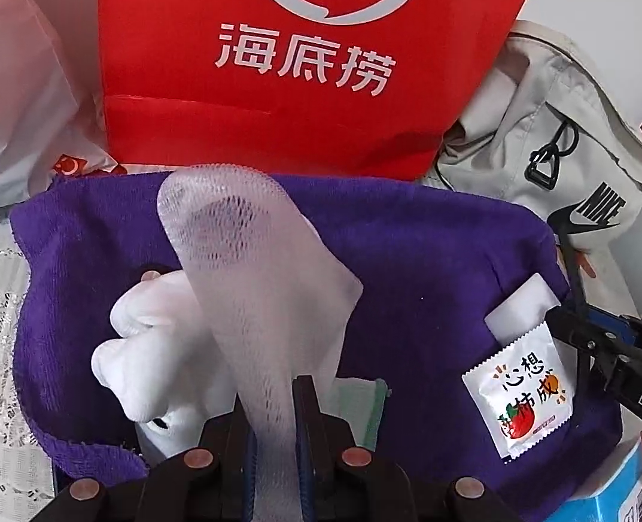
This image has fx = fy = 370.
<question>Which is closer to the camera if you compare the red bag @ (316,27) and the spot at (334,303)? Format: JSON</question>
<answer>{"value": "spot at (334,303)"}</answer>
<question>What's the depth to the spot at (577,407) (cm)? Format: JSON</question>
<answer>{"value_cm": 17.8}</answer>
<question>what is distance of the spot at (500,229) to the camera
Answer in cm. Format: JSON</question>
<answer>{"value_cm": 27.1}</answer>
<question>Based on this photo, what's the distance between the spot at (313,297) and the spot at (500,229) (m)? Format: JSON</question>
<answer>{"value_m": 0.215}</answer>
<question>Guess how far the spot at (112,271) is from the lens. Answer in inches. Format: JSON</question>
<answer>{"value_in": 5.9}</answer>
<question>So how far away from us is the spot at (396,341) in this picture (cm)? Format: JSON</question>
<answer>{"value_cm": 19.7}</answer>
